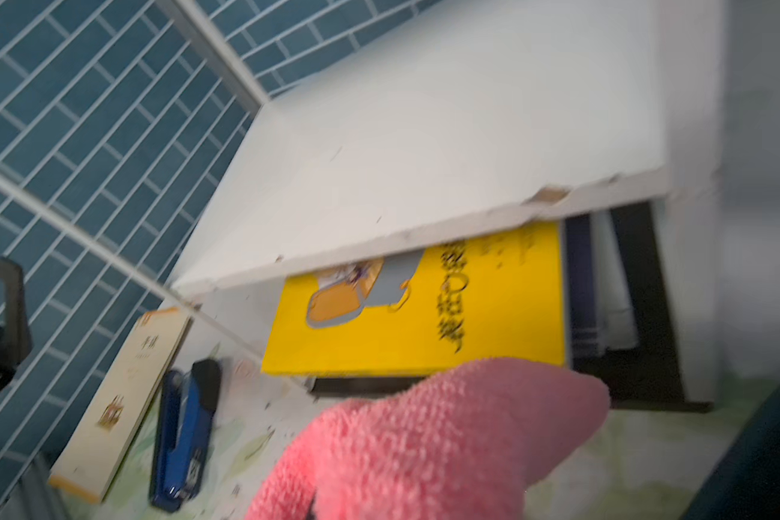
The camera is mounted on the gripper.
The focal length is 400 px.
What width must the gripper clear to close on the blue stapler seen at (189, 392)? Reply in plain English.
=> The physical width of the blue stapler seen at (189, 392) comes out to 0.056 m.
